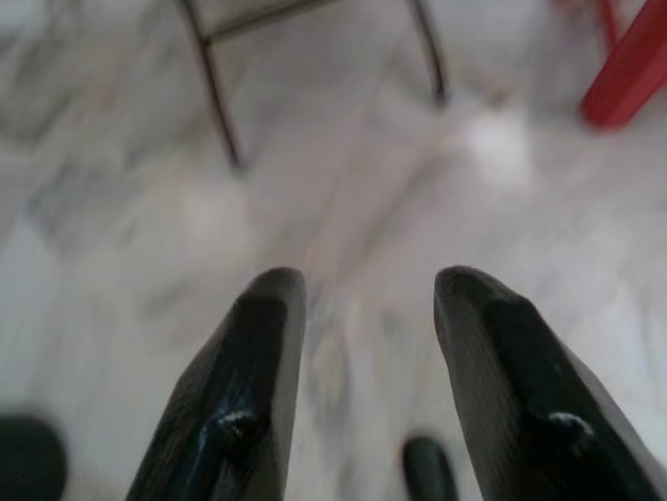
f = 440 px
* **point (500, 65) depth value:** 875mm.
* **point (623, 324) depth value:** 688mm.
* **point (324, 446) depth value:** 688mm.
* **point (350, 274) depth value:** 794mm.
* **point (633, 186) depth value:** 802mm.
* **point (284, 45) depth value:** 967mm.
